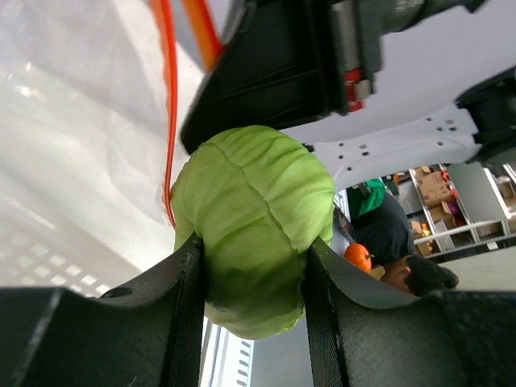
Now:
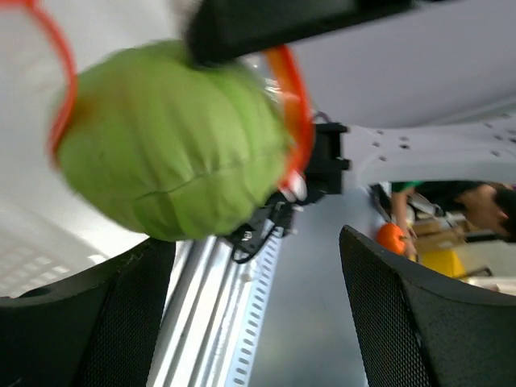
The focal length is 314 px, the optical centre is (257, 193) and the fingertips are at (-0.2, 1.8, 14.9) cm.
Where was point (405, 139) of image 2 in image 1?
[363, 146]
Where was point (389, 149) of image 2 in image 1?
[353, 159]
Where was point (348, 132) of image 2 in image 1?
[315, 150]
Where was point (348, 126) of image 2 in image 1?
[313, 145]
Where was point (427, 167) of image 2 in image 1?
[386, 167]
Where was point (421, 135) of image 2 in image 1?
[375, 140]
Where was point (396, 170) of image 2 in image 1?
[361, 175]
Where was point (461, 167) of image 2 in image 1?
[413, 160]
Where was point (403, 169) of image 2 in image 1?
[367, 173]
